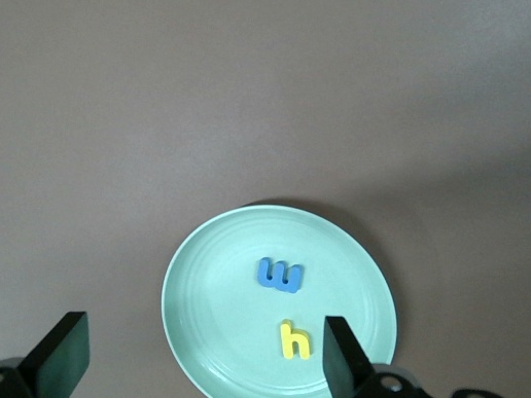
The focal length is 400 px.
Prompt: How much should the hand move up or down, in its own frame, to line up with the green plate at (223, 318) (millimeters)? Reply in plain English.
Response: Shift 81 mm down.

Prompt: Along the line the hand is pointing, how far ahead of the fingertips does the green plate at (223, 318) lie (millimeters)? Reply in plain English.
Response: The green plate: 201 mm.

